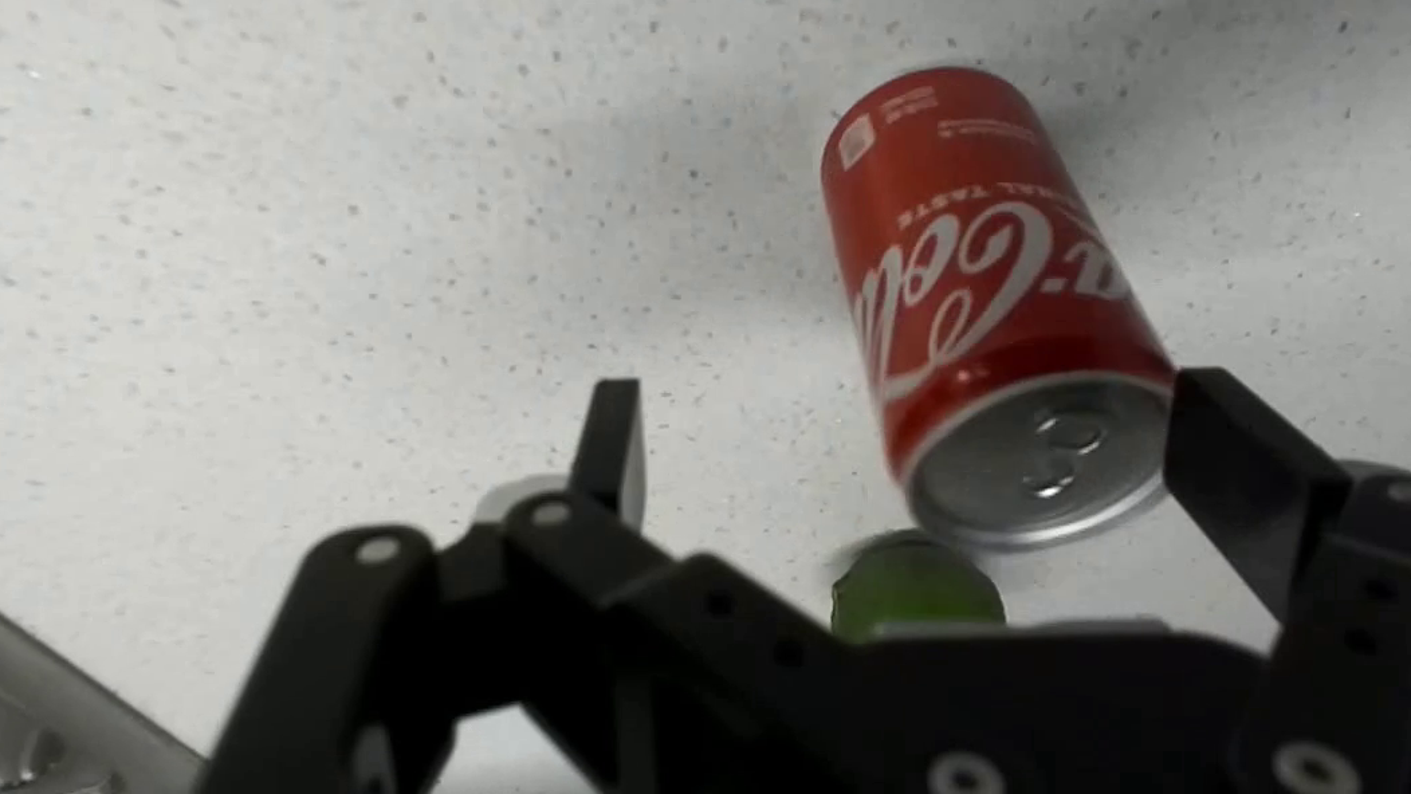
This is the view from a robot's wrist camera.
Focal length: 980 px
Query: Please check if the red can's width goes beyond 1.1 in.
Options: Yes | No
Result: Yes
Query: Camera-to-red can range?
Options: 3.3 in | 7.2 in
Result: 7.2 in
